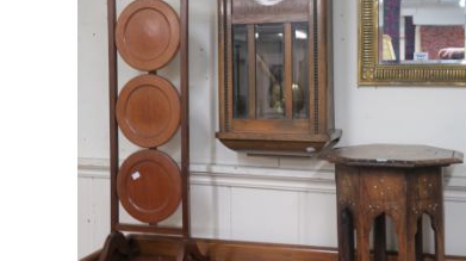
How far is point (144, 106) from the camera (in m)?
2.078
